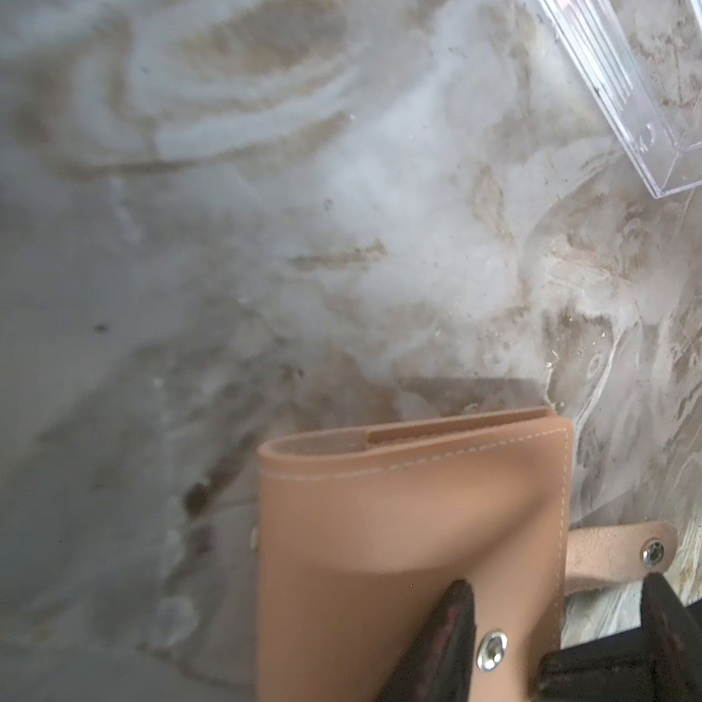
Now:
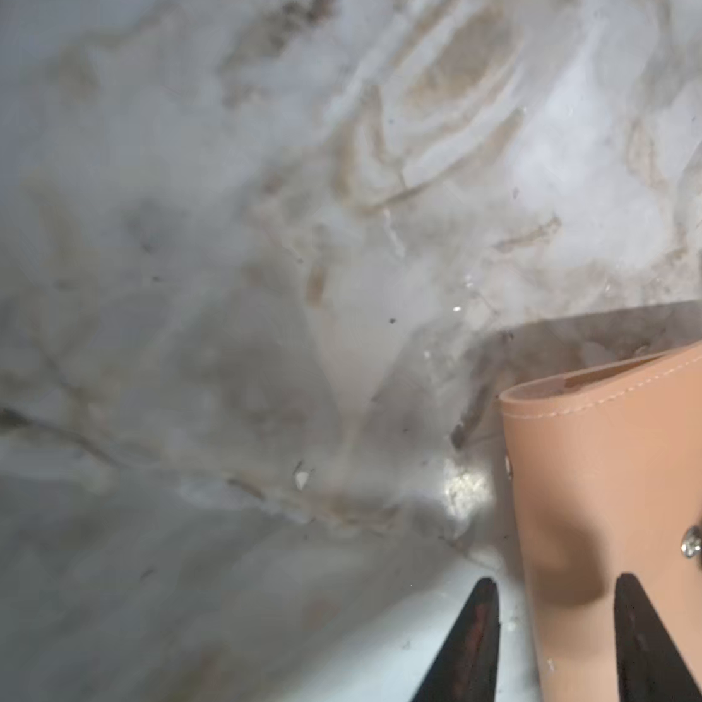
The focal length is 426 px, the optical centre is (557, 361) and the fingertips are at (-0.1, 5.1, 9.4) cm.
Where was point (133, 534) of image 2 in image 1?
out of view
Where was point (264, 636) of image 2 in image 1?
out of view
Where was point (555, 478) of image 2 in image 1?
[324, 557]
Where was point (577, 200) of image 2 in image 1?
[409, 231]
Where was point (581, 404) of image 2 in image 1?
[366, 469]
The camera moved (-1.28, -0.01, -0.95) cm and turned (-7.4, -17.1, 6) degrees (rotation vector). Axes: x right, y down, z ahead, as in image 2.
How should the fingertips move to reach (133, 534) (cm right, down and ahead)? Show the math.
In image 1: out of view, so can't triangulate
Depth: about 7.6 cm
Right of the camera: about -7.6 cm
Down from the camera: about 2.9 cm
Offset = (right, down, depth) - fingertips = (-7.6, 2.9, 7.6) - (-0.1, 5.1, 9.4) = (-7.5, -2.2, -1.8) cm
Is that point where the fingertips would close? no
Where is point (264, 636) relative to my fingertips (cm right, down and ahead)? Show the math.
In image 1: out of view, so can't triangulate
Depth: about 8.9 cm
Right of the camera: about -6.1 cm
Down from the camera: about 5.3 cm
Offset = (right, down, depth) - fingertips = (-6.1, 5.3, 8.9) - (-0.1, 5.1, 9.4) = (-6.0, 0.2, -0.5) cm
Is that point where the fingertips would close? no
